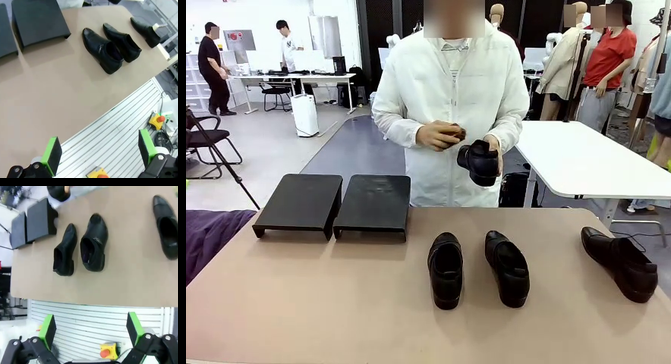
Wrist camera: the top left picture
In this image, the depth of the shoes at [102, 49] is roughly 61cm.
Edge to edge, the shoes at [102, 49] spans 11cm.
